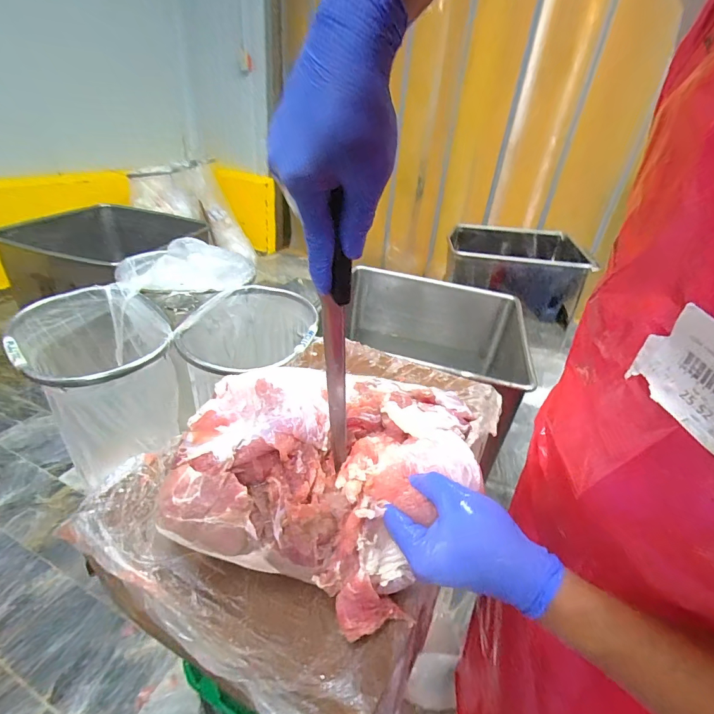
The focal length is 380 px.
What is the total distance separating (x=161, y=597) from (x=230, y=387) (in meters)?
0.235

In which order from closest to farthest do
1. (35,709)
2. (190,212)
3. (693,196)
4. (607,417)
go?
(693,196) → (607,417) → (35,709) → (190,212)

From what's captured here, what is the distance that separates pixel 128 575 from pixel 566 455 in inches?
17.97

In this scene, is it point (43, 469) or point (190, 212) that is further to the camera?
point (190, 212)

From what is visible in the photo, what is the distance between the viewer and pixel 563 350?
2.127 meters

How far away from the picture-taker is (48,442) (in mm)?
1425

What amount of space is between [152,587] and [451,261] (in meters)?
1.675

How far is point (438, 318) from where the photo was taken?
1.569 meters

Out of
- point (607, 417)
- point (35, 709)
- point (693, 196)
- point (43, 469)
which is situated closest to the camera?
point (693, 196)

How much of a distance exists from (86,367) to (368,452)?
0.870 m

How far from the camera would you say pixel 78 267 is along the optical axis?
146.4 centimetres

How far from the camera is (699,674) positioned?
230 mm

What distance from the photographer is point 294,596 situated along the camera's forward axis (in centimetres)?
41.5

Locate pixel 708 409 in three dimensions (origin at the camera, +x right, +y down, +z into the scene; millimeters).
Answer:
(164, 25, 178)

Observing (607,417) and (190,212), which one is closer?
(607,417)

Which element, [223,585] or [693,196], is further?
[223,585]

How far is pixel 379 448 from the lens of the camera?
1.285 feet

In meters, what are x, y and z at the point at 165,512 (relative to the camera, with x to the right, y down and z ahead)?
(-0.172, 0.140, 0.345)

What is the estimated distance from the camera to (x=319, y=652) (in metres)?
0.374

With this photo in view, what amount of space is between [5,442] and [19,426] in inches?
3.87

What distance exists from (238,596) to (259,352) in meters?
0.811

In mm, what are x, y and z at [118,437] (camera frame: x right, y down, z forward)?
(-541, 182, 871)

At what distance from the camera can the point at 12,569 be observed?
3.474 ft
